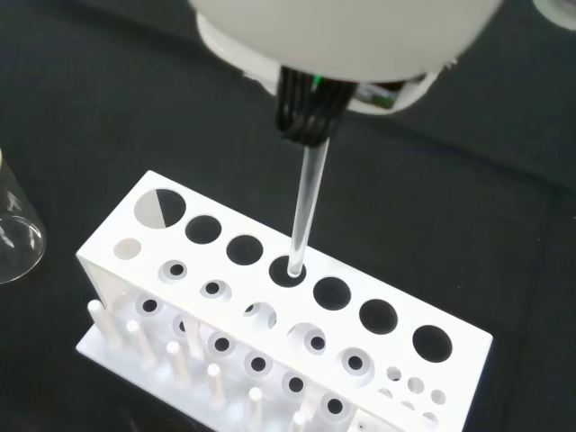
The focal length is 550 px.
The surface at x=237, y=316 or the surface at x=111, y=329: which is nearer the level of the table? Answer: The surface at x=111, y=329.
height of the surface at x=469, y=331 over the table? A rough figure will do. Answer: 9cm.
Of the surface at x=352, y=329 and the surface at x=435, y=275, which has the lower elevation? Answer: The surface at x=435, y=275.
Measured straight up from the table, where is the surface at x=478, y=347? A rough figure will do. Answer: 9cm.
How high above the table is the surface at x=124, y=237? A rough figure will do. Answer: 9cm.
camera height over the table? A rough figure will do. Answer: 38cm.
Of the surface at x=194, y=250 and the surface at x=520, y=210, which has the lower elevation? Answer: The surface at x=520, y=210.
